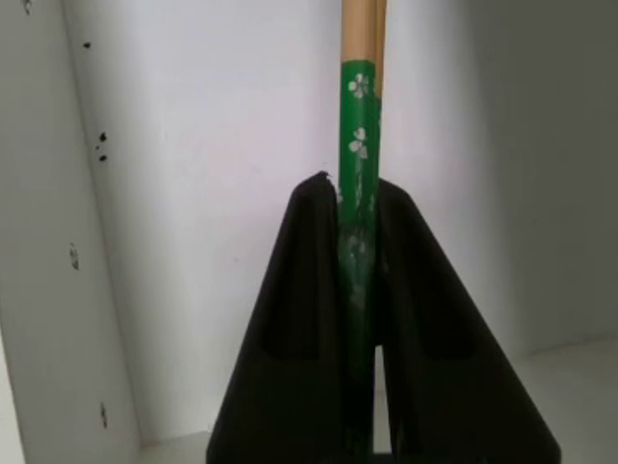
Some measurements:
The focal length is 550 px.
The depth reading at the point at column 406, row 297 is 91 millimeters.
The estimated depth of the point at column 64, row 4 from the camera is 259 millimeters.
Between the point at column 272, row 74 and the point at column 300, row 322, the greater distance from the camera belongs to the point at column 272, row 74.
